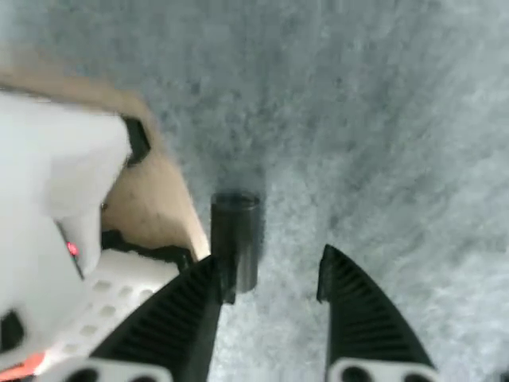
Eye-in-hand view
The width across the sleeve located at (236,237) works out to two centimetres.
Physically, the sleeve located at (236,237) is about four centimetres in length.
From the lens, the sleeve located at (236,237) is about thirteen centimetres away.
